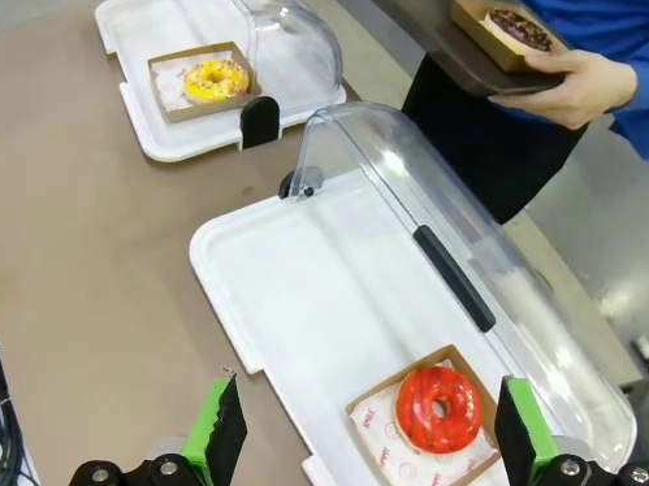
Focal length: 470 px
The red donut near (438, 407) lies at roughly 45 centimeters from the camera.
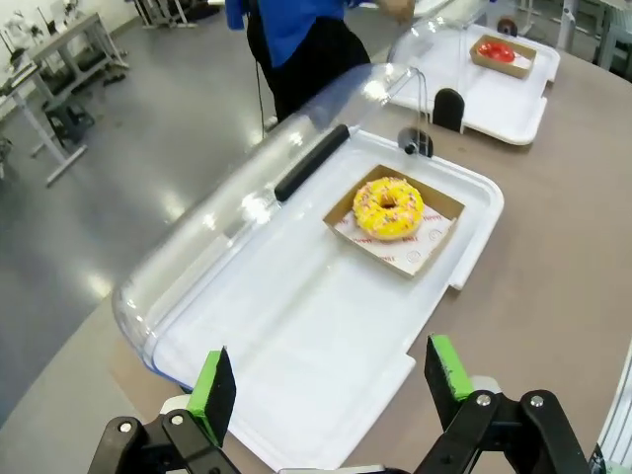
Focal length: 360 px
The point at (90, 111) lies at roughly 294 centimeters from the camera.
